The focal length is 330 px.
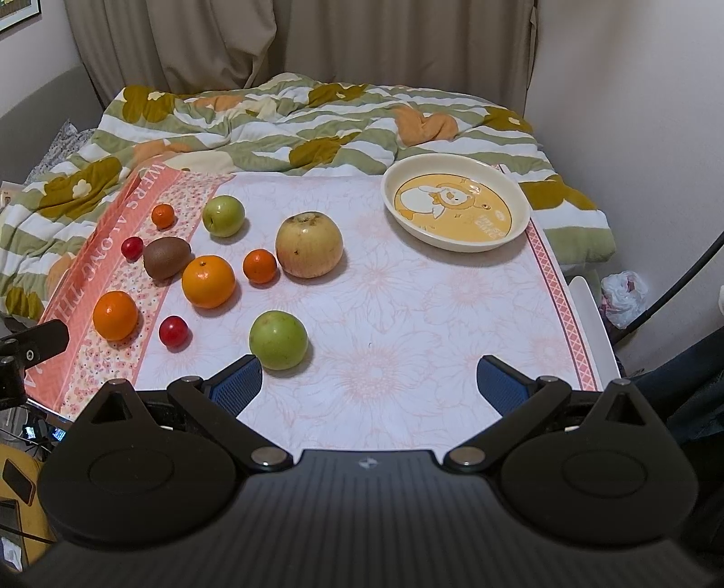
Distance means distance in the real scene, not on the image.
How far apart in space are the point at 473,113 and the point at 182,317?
3.634ft

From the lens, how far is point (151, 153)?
85.9 centimetres

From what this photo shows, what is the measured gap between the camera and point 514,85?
1.224 metres

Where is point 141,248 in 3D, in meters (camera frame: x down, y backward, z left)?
(-0.040, -0.390, 0.310)

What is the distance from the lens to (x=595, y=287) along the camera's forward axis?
2.189 feet

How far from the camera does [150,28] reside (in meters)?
0.963

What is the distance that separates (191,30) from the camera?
999mm

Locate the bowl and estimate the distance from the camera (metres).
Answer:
[455, 201], 0.452 metres

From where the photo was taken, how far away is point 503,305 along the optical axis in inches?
13.62

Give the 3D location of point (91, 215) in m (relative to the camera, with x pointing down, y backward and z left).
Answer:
(-0.185, -0.742, 0.815)

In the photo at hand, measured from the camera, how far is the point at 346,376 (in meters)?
0.296

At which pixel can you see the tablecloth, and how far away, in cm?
(407, 317), 33.7 cm

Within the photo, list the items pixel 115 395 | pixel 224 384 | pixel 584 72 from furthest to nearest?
pixel 584 72 → pixel 224 384 → pixel 115 395

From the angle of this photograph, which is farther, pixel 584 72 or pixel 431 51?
pixel 431 51

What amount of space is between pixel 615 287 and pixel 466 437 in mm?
718

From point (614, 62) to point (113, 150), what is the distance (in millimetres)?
1658

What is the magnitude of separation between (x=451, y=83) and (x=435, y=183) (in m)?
1.213

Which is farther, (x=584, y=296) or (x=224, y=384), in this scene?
(x=584, y=296)

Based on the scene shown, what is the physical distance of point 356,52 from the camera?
1265mm
